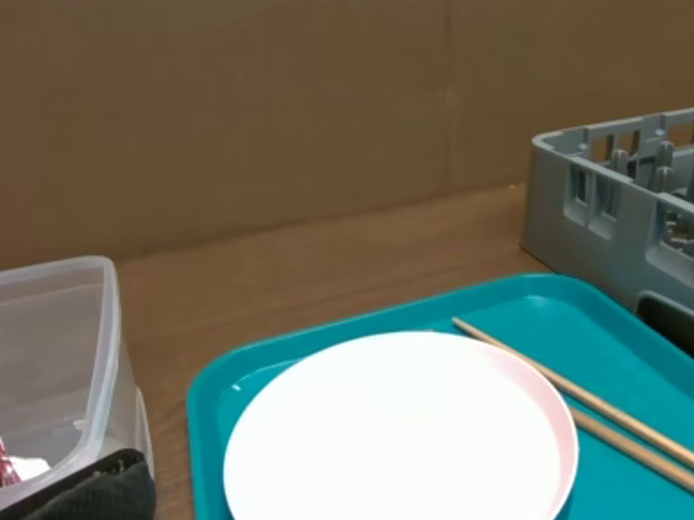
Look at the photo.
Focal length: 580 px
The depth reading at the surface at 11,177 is 55.5 centimetres.
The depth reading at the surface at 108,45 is 52.9 centimetres.
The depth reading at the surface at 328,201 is 63.7 centimetres.
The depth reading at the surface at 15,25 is 50.9 centimetres.
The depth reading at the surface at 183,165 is 58.4 centimetres.
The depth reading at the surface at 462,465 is 30.3 centimetres.
